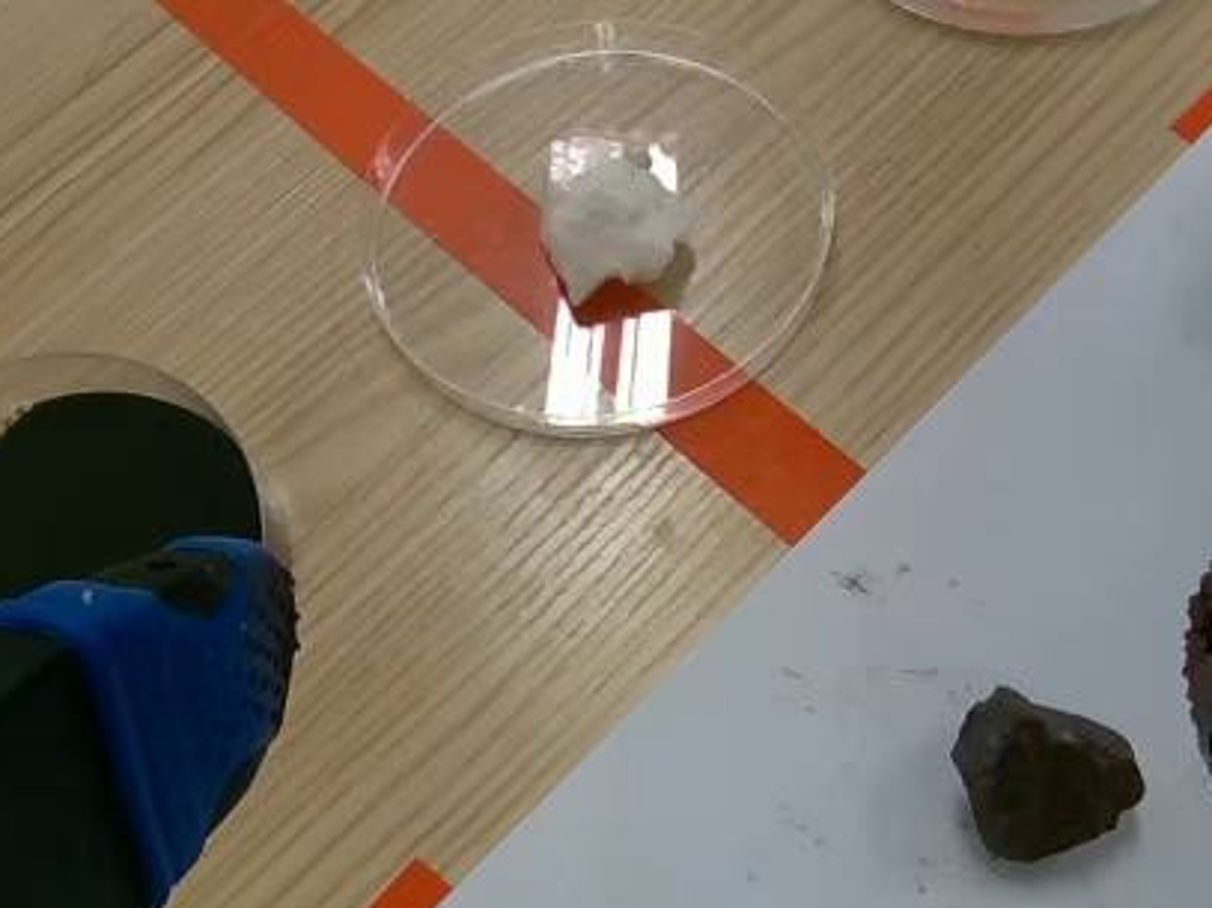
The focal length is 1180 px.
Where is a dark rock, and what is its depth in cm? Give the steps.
Position in the image: (1049, 778)
Opposite edges: (970, 790), (1121, 737)
Span in the image = √((1121 - 970)² + (790 - 737)²) = 160 px
Physical span ≈ 2.3 cm
Depth = focal length · physical span / span in the image = 1180 · 2.3 / 160 = 17.0 cm
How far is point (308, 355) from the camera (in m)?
0.226
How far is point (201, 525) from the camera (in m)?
0.211
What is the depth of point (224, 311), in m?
0.231
